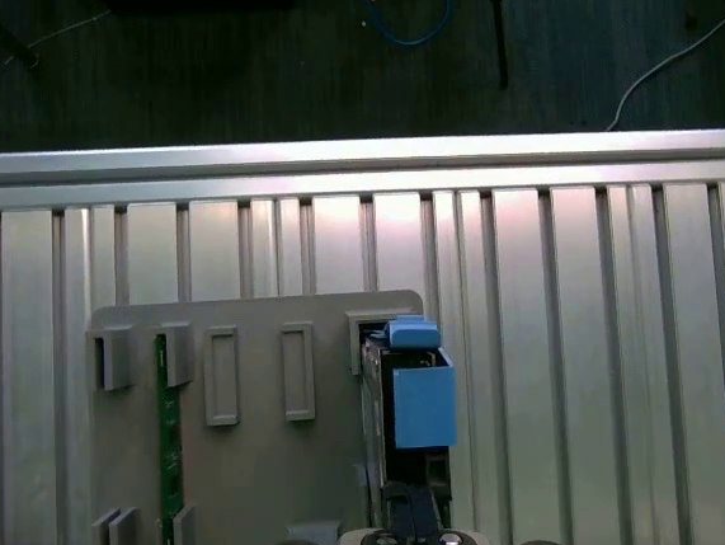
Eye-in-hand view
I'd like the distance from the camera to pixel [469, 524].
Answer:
311 mm
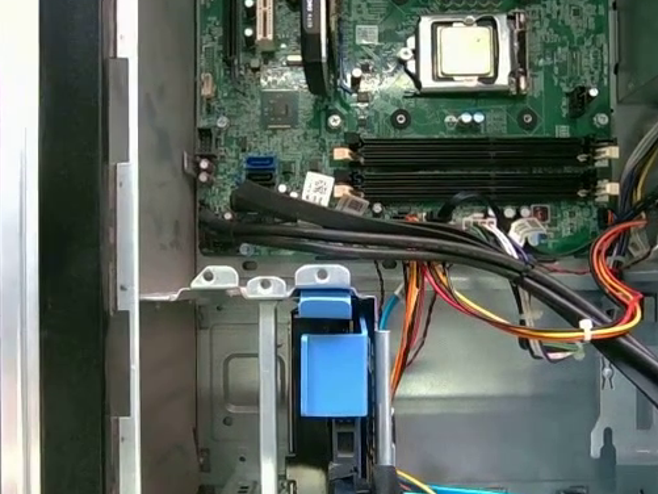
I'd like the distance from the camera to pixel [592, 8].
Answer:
315 mm
